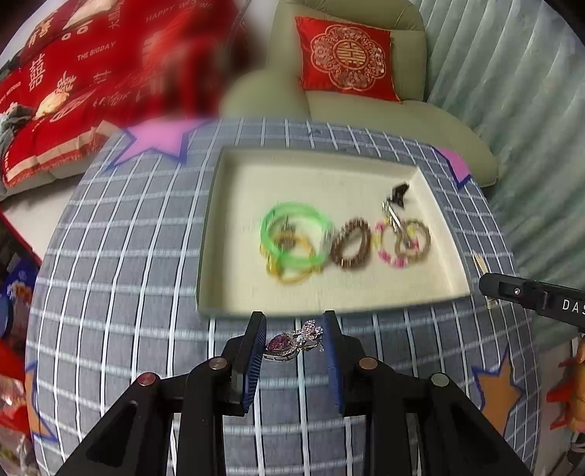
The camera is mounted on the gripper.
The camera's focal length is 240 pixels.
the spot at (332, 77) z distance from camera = 0.74 m
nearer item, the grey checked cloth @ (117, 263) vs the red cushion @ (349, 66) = The grey checked cloth
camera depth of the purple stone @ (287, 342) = 0.12 m
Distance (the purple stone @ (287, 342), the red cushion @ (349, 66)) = 0.96 m
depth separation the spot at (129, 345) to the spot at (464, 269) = 0.06 m
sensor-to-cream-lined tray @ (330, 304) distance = 0.22 m
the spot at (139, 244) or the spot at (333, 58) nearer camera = The spot at (139, 244)
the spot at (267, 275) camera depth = 0.23 m
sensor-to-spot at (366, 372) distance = 0.07 m
